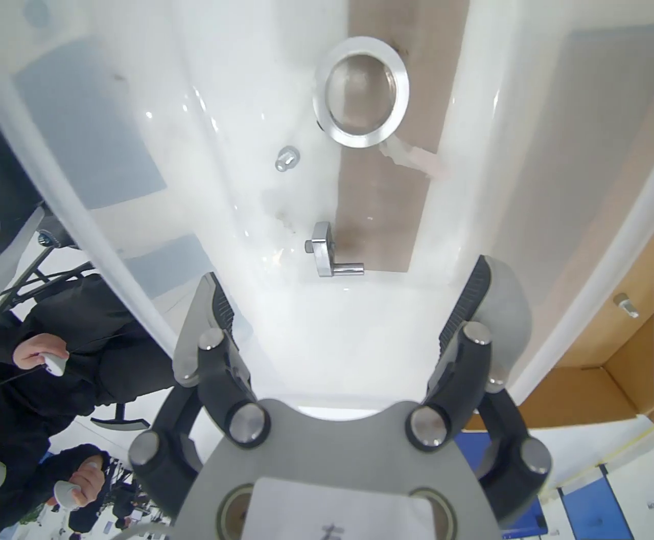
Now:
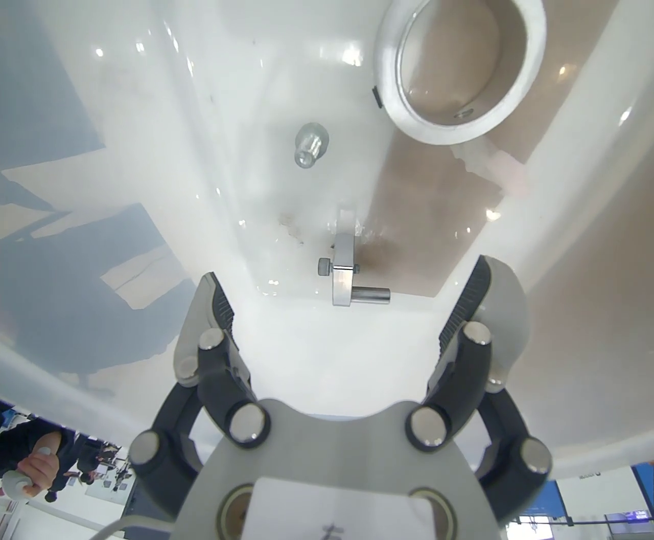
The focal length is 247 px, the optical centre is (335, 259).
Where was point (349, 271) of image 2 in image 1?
[324, 243]
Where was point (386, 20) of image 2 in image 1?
[316, 82]
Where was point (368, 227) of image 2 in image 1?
[339, 215]
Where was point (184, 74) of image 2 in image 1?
[210, 127]
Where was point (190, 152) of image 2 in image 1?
[215, 174]
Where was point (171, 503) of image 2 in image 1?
on the gripper
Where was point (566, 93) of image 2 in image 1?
[447, 101]
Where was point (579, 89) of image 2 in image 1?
[455, 97]
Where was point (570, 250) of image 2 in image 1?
[502, 216]
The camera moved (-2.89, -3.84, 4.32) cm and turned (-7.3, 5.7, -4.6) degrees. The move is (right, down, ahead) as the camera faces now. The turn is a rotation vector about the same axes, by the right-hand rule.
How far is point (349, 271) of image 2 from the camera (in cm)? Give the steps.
Same point in image 1: (324, 243)
Lens distortion: small
With the camera's turn undone = (324, 243) rotated by (7.3, -5.7, 4.6) degrees = (301, 209)
Disparity in y = 209 − 271 = -62 px
Pixels from centre = 209 − 259 = -50 px
Depth = (focal length × move down − pixels from centre × move ahead) ÷ disparity = (247 × (-3.84) − (-50) × 4.32) ÷ (-62) = (-948.48 − (-216)) ÷ (-62) = -732.48 ÷ (-62) = 11.8 cm
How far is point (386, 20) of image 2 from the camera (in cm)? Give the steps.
Same point in image 1: (316, 82)
Lens distortion: too large to triangulate
Depth by eye ≈ 7.0 cm
